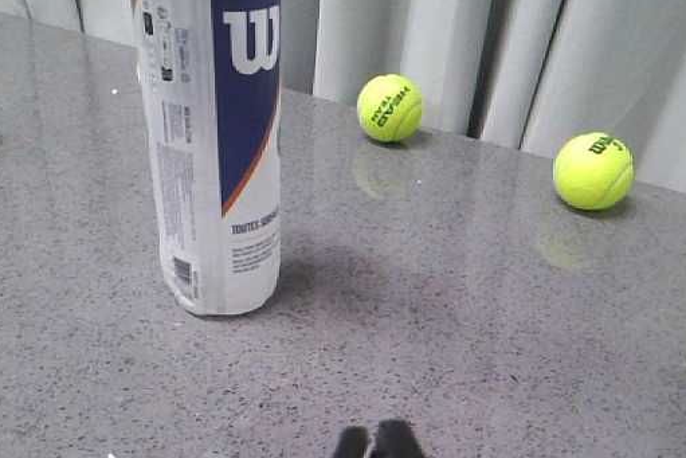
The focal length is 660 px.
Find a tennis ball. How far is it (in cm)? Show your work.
Pixel: (595, 173)
Edges: (553, 170), (632, 170)
Size in pixels = 632 - 553 = 79 px
True size ≈ 6.5 cm
Distance = focal length × true size / size in pixels = 660 × 6.5 / 79 = 54.3 cm
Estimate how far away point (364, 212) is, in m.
0.555
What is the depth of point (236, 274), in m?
0.394
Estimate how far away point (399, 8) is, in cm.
70.9
